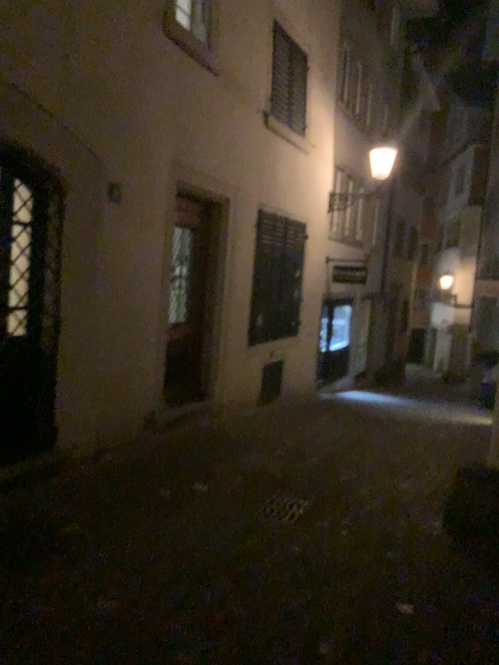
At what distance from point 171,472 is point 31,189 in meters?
2.59

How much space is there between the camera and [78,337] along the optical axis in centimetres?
477

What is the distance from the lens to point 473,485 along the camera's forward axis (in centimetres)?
397

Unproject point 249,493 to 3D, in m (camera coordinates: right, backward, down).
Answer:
(0.01, -4.75, 1.43)

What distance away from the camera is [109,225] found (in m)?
4.92

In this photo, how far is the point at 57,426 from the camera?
4711 mm

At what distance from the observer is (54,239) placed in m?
4.54

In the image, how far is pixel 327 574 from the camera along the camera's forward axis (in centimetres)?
336

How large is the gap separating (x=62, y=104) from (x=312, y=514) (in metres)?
3.68

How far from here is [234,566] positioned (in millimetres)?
3391

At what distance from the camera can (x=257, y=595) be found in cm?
307

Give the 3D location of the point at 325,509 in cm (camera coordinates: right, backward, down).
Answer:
(61, -450, 148)

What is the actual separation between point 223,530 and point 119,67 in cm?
378

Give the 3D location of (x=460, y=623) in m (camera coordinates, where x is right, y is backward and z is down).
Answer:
(1.08, -2.88, 1.53)

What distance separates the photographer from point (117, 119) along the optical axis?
4.78 m

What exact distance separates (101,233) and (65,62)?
1.36 metres
